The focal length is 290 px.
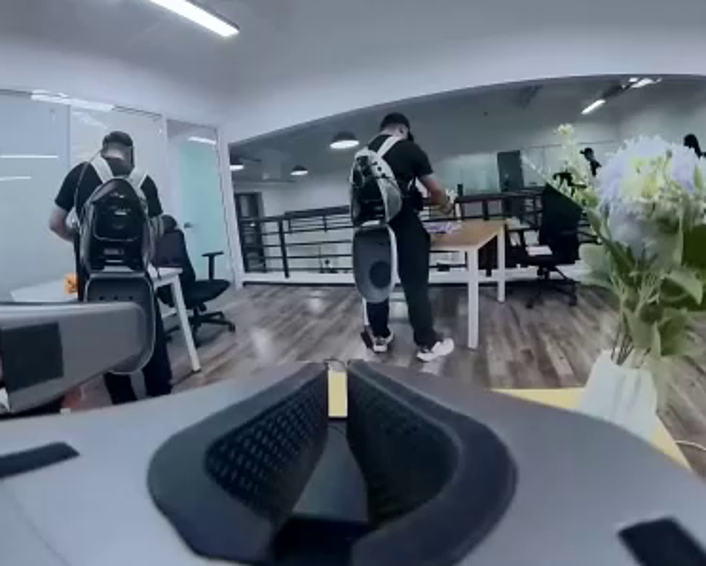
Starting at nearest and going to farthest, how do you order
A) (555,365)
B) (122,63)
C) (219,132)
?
1. (555,365)
2. (122,63)
3. (219,132)

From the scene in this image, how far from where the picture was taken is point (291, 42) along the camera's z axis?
9.012 ft

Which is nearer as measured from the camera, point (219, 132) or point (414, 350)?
point (414, 350)

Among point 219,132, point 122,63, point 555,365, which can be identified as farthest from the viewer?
point 219,132

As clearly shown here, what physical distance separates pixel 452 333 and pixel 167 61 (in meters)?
4.14

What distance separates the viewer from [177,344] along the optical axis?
224.8 centimetres

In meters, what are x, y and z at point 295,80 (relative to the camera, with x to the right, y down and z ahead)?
(-0.701, -2.454, 2.915)

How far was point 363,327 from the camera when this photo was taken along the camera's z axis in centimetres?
240.4

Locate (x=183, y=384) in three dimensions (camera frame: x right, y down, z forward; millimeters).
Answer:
(-1087, 701, 1710)

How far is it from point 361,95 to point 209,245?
8.667 ft

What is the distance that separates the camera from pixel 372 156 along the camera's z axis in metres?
1.44

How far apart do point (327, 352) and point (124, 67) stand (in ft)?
11.36

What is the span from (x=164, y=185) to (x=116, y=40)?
1.71 meters

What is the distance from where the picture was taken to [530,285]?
107.99 inches

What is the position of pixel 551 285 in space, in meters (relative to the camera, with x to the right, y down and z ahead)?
(1.916, 0.091, 2.536)

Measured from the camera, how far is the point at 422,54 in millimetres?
2408

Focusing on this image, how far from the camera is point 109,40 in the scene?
5.531ft

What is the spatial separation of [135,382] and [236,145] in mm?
3236

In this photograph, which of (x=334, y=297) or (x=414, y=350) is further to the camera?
(x=334, y=297)

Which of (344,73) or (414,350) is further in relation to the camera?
(344,73)

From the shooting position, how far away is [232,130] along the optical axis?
339.4cm

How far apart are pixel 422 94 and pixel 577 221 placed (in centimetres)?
194.9

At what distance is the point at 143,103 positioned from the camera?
7.352ft
